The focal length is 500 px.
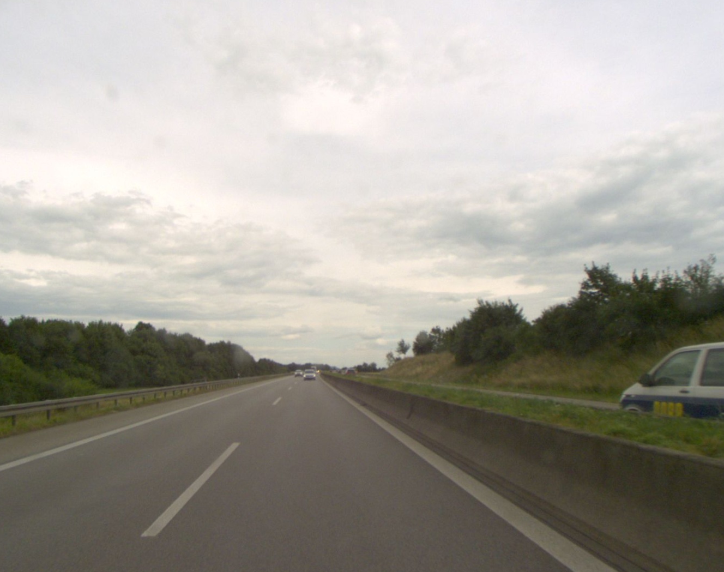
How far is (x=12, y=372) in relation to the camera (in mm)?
41047

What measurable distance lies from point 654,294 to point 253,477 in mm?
36293

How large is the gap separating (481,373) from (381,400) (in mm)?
43048

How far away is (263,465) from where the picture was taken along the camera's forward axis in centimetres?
815

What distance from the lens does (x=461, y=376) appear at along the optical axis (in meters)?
64.2

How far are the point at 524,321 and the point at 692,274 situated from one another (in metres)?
19.6

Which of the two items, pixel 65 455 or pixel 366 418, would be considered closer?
pixel 65 455

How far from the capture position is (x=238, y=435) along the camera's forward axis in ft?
39.3

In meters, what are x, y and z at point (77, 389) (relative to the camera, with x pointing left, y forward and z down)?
(28.28, 45.04, 10.07)

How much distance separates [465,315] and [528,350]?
26.0 m

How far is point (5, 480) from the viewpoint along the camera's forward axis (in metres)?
6.95

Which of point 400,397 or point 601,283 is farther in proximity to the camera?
point 601,283

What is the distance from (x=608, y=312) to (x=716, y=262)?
8478 millimetres

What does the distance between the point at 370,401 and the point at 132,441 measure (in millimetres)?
10601

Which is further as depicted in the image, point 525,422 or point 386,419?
point 386,419

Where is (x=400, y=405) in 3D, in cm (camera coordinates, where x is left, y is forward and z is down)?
(-103, 1386, 341)

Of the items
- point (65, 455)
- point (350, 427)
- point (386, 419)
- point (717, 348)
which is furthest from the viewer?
point (717, 348)

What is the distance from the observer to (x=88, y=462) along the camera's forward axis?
27.8 feet

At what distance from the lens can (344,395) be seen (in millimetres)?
27471

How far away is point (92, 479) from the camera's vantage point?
282 inches

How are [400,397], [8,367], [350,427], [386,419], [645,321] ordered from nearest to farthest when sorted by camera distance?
[350,427] → [400,397] → [386,419] → [645,321] → [8,367]

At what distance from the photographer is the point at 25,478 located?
7.14 metres

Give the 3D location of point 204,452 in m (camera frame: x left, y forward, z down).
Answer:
(3.30, 9.57, 3.43)
